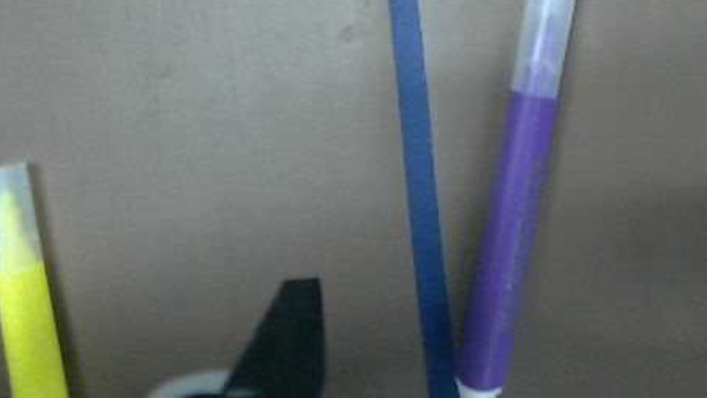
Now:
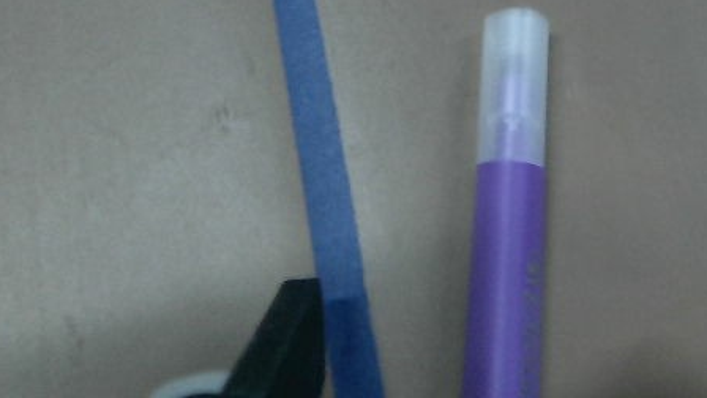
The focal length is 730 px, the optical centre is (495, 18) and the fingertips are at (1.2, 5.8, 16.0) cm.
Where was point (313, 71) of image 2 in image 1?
[408, 7]
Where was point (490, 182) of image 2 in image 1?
[515, 106]
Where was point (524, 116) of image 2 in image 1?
[545, 64]
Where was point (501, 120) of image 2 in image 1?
[528, 65]
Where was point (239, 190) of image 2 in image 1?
[356, 85]
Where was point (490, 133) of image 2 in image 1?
[520, 72]
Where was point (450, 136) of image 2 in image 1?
[497, 62]
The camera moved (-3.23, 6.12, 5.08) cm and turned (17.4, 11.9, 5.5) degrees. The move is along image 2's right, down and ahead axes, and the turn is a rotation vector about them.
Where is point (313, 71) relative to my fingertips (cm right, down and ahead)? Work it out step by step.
Match in image 1: (408, 7)
Lens distortion: small
With the camera's turn undone = (408, 7) rotated by (-17.4, -11.9, -5.5) degrees = (250, 258)
Parallax in y = 258 - 71 = 187 px
Pixels from centre = 258 - 18 = 240 px
Depth = (focal length · move down - pixels from centre · move ahead) / parallax = (730 · 6.12 - 240 · 5.08) / 187 = (4467.6 - 1219.2) / 187 = 3248.4 / 187 = 17.4 cm
Right of the camera = (x - centre x) · depth / focal length = (313 - 495) · 17.4 / 730 = -4.3 cm
Down from the camera = (y - centre y) · depth / focal length = (71 - 18) · 17.4 / 730 = 1.3 cm
From the fingertips = (right, down, depth) - fingertips = (-4.3, 1.3, 17.4) - (1.2, 5.8, 16.0) = (-5.5, -4.5, 1.4) cm
Between the fingers? no
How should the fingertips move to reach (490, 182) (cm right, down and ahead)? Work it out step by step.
Match in image 1: (515, 106)
Lens distortion: small
With the camera's turn undone = (515, 106) rotated by (-17.4, -11.9, -5.5) degrees = (377, 356)
Parallax in y = 356 - 182 = 174 px
Pixels from centre = 356 - 18 = 338 px
Depth = (focal length · move down - pixels from centre · move ahead) / parallax = (730 · 6.12 - 338 · 5.08) / 174 = (4467.6 - 1717.04) / 174 = 2750.56 / 174 = 15.8 cm
Right of the camera = (x - centre x) · depth / focal length = (490 - 495) · 15.8 / 730 = -0.1 cm
Down from the camera = (y - centre y) · depth / focal length = (182 - 18) · 15.8 / 730 = 3.5 cm
From the fingertips = (right, down, depth) - fingertips = (-0.1, 3.5, 15.8) - (1.2, 5.8, 16.0) = (-1.3, -2.3, -0.2) cm
Between the fingers? no
